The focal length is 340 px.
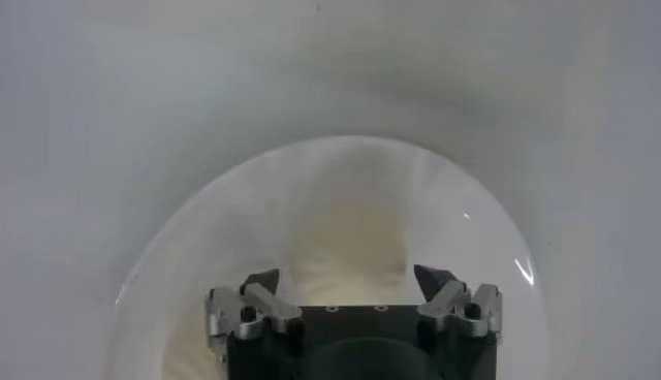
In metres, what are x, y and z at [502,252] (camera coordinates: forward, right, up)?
(0.255, 0.128, -0.042)

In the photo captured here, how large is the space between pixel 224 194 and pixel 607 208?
0.32m

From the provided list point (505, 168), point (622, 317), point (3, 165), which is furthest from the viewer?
point (622, 317)

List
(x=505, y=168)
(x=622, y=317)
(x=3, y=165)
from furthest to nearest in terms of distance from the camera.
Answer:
1. (x=622, y=317)
2. (x=505, y=168)
3. (x=3, y=165)

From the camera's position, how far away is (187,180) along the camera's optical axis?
0.22 m

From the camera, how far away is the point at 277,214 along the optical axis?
8.84 inches

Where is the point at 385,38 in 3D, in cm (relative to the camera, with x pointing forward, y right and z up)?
(24.7, 3.8, 11.5)

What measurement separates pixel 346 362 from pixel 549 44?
11.68 inches

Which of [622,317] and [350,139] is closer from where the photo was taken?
[350,139]

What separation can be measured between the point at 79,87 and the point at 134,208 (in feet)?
0.26

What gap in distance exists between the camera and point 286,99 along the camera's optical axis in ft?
0.76

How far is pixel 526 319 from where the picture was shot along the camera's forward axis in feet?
0.88

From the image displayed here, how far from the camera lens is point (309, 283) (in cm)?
23.7

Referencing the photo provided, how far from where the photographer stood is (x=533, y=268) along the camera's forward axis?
0.26 m

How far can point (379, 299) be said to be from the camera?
25.0 centimetres

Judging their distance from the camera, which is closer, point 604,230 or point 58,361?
point 58,361

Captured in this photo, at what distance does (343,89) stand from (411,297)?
16.1 centimetres

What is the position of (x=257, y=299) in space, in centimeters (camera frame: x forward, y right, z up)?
(16.4, -3.6, -5.0)

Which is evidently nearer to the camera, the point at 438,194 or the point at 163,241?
the point at 163,241

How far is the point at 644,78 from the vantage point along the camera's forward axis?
300 millimetres

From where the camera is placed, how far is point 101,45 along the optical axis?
0.679 ft

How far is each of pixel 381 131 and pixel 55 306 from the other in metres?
0.24

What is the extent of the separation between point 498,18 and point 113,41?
0.28m
